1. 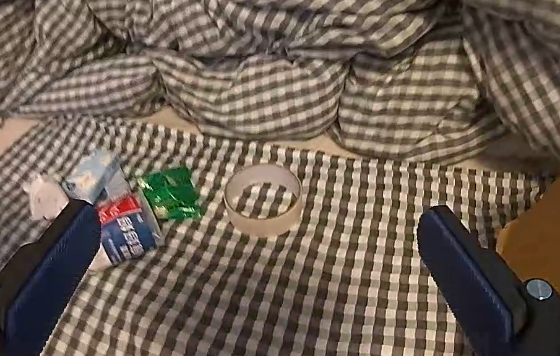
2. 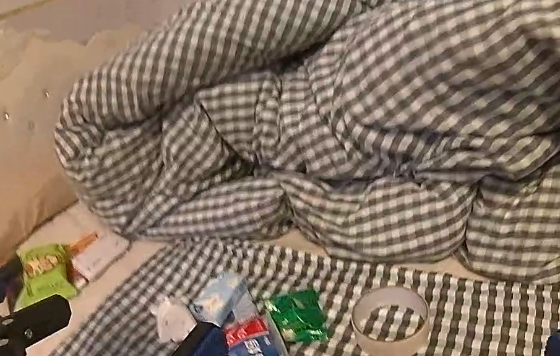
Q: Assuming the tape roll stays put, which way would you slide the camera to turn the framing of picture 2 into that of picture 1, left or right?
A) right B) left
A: A)
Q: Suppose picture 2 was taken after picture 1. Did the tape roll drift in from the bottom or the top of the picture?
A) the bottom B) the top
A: B)
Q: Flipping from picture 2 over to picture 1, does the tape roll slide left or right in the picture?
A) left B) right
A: A)
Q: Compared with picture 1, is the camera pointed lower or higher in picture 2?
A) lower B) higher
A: B)
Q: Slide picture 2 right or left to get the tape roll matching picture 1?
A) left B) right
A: A)
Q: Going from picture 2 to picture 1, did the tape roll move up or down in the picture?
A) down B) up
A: B)
